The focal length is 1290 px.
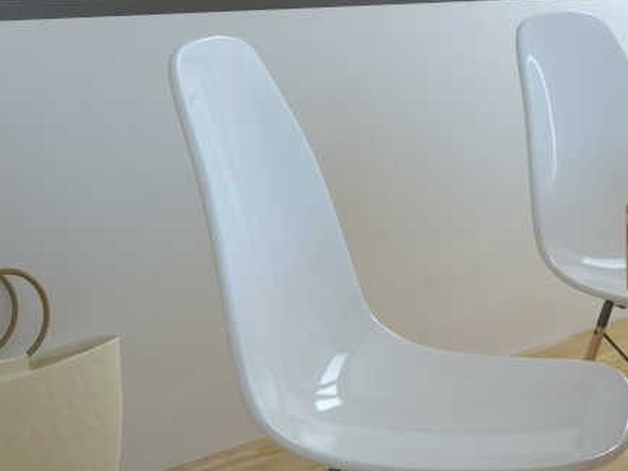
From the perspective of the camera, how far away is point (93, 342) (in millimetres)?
2427

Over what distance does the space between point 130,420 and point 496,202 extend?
114 cm

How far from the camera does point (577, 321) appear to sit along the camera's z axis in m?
3.51

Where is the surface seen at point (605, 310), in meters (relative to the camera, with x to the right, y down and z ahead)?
(0.48, 0.12, 2.11)

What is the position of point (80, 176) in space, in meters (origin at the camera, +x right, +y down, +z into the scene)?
(-0.44, -0.11, 2.42)

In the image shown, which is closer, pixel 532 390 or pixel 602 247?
pixel 532 390

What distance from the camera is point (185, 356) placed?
2636 mm

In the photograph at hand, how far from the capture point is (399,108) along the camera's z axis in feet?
9.70

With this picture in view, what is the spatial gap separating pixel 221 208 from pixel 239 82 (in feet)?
0.72

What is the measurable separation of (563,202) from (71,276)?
925mm

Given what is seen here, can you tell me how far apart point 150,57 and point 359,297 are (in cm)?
95

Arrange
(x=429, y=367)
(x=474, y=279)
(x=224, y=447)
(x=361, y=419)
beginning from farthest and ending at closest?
(x=474, y=279) > (x=224, y=447) > (x=429, y=367) > (x=361, y=419)

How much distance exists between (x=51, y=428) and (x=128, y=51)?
712mm

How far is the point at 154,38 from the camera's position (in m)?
2.48

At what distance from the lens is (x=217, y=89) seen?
4.94 feet

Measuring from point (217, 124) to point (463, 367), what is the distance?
0.46m

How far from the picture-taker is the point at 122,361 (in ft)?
8.32

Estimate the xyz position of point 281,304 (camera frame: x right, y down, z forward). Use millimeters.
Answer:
(-39, 82, 1554)

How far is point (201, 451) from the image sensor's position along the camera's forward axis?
2.69m

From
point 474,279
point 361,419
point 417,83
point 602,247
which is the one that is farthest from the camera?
point 474,279

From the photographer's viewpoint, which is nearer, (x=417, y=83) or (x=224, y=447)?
(x=224, y=447)

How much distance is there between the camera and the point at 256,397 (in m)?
1.36

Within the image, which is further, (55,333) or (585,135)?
(55,333)
